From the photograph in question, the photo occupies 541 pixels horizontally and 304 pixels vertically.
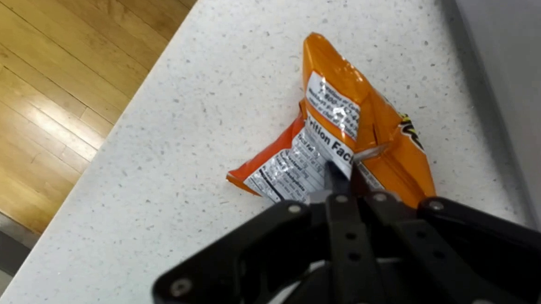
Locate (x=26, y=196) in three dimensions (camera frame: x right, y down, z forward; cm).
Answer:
(-92.5, 16.8, 131.8)

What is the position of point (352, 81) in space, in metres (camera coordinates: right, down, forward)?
(0.037, -0.032, 0.154)

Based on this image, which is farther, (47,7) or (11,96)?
(11,96)

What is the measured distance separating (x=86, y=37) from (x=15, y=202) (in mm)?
724

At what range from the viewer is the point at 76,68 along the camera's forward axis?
1.126 m

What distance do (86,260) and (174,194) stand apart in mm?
94

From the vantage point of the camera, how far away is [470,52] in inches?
7.57

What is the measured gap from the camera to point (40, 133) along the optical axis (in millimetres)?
1225

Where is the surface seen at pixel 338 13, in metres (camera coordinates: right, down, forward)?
(0.038, -0.079, 0.191)

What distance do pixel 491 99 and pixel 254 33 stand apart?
0.146 m

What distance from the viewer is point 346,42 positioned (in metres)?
0.196

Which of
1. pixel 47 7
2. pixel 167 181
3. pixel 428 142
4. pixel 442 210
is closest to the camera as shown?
pixel 442 210

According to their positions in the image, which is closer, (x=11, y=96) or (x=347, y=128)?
(x=347, y=128)

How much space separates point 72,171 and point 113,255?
1.178 meters

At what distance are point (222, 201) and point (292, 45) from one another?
0.375ft

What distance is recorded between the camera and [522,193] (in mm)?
218

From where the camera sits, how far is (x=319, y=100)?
15.5 cm

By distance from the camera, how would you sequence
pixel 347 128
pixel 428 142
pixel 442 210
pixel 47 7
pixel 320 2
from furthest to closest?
pixel 47 7 > pixel 428 142 > pixel 320 2 > pixel 347 128 > pixel 442 210

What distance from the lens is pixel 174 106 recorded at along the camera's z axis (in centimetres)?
21.7

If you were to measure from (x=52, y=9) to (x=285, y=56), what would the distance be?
1.155 metres

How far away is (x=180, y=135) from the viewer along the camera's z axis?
224 mm

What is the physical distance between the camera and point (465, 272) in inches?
3.18
